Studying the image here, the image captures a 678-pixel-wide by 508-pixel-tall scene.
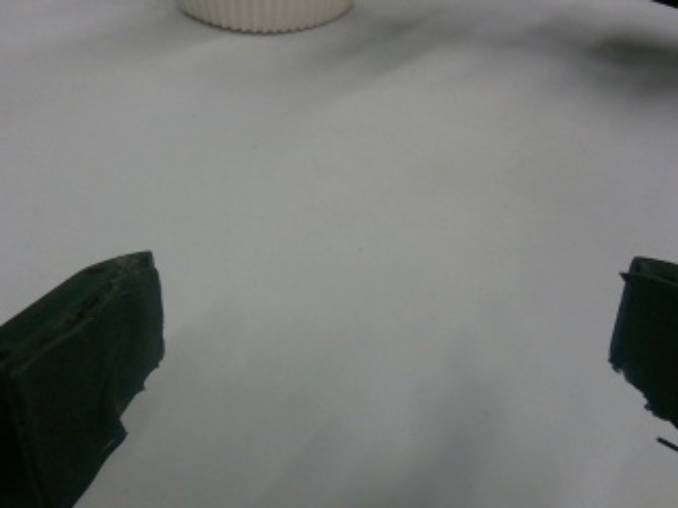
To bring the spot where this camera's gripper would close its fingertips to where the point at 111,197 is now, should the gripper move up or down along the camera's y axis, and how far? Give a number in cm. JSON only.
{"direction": "up", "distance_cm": 3.1}

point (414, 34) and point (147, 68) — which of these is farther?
point (414, 34)

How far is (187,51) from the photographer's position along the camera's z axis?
0.295 meters

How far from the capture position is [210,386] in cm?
14.6

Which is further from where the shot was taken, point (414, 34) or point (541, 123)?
point (414, 34)

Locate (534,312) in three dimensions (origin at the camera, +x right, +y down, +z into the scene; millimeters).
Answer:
(78, 23, 181)

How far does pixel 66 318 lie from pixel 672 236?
257 mm

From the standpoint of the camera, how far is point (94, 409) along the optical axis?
0.071 metres

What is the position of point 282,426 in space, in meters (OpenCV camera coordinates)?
(-0.017, 0.053, 0.140)

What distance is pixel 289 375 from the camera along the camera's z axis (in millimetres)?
151

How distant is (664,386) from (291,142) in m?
0.199

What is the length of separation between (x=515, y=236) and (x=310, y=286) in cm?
10.0

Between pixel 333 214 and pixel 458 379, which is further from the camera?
pixel 333 214

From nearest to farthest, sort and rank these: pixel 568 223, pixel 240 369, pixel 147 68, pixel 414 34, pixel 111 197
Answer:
1. pixel 240 369
2. pixel 111 197
3. pixel 568 223
4. pixel 147 68
5. pixel 414 34

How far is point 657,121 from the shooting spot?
30.3 centimetres

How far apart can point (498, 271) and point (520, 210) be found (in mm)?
46

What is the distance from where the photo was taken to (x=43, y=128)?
0.741ft

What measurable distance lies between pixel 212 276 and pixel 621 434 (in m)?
0.153

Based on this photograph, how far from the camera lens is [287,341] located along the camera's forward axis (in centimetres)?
16.0

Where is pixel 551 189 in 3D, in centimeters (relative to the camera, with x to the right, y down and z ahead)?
(11.1, -3.4, 23.7)

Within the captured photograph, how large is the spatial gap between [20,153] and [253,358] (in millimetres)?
155

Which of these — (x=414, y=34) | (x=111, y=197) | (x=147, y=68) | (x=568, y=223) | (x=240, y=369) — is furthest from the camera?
(x=414, y=34)

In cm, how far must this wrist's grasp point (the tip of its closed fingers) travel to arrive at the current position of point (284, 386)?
5.9

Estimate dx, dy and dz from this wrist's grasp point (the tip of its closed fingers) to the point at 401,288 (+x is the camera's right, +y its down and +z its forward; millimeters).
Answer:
(14, 7, 69)

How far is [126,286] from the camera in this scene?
0.078 m

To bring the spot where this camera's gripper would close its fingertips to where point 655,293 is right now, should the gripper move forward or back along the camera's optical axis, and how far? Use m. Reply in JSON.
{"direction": "back", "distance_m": 0.037}

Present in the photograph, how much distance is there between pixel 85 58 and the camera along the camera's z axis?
27.6 centimetres
